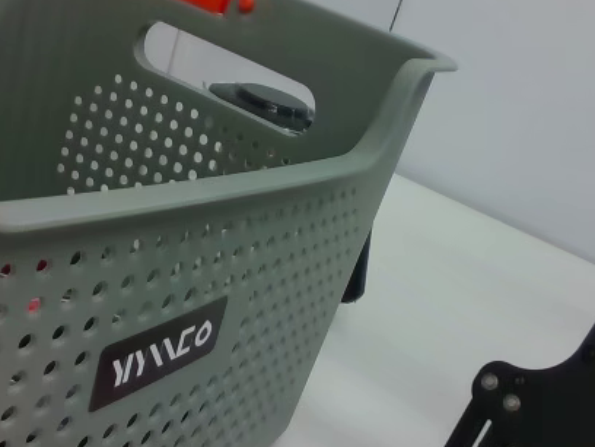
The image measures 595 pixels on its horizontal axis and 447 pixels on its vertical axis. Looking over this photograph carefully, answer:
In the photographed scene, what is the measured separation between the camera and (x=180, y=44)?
66.8 cm

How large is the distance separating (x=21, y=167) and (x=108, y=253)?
295mm

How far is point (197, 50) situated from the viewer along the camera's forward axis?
688mm

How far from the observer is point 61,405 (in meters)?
0.23

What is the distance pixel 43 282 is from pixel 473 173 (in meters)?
0.78

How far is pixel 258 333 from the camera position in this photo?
12.42 inches

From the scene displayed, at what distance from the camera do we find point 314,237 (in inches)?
12.64

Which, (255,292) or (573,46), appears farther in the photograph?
(573,46)

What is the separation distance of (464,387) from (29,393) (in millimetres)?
364

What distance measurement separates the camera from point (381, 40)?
0.40m

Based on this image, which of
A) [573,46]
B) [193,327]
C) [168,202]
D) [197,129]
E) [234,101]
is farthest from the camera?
[573,46]

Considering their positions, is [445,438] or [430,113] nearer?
[445,438]

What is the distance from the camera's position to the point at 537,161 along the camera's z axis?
90.8cm

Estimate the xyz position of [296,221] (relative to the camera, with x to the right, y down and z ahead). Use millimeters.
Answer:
(0, -1, 298)

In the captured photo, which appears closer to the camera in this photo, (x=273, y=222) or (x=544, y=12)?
(x=273, y=222)

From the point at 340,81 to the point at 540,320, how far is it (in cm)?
34.9

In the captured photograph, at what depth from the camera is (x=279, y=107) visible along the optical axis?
53.2 centimetres

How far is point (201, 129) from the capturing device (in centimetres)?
45.8

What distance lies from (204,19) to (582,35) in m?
0.53

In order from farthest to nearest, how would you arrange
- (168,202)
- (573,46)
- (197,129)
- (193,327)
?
1. (573,46)
2. (197,129)
3. (193,327)
4. (168,202)

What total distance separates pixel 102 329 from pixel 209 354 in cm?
6.3

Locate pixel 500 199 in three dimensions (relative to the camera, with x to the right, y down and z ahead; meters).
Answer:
(0.211, -0.025, 0.933)

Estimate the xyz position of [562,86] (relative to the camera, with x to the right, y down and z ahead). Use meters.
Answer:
(0.258, -0.133, 0.883)
